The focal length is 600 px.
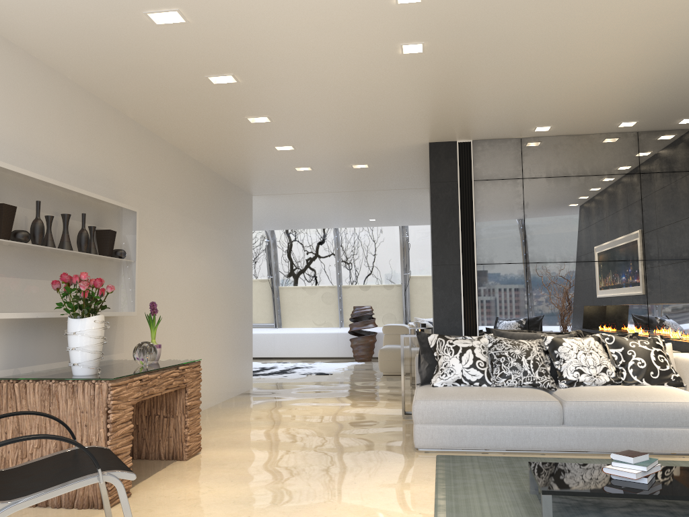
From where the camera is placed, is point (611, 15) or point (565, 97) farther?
point (565, 97)

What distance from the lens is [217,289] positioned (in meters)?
7.52

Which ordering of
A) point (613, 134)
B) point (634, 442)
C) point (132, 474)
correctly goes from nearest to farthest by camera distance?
point (132, 474) → point (634, 442) → point (613, 134)

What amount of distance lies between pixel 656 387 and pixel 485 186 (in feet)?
8.12

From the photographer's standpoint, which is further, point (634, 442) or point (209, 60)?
point (634, 442)

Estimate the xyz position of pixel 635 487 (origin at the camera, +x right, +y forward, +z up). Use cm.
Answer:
(152, 312, -120)

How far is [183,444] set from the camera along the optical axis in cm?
460

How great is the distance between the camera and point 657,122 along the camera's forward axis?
5771mm

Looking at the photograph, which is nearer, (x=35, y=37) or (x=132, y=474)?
(x=132, y=474)

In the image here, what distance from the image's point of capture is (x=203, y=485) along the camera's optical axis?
155 inches

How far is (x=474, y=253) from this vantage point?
6.17 meters

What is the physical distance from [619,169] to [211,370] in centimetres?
509

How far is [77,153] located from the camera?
457cm

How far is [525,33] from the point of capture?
3861mm

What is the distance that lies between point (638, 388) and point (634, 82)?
2481 millimetres

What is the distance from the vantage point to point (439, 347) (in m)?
5.48

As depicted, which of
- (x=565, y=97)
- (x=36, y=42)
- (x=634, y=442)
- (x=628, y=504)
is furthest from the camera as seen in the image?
(x=565, y=97)

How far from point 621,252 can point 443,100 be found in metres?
2.48

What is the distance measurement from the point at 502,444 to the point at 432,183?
2.80m

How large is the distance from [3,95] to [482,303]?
4.52 m

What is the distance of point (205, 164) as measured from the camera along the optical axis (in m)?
7.16

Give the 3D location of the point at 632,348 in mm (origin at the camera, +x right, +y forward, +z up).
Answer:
(2552, 5293, -797)

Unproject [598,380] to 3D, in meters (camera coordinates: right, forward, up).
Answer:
(2.18, 5.13, -1.05)
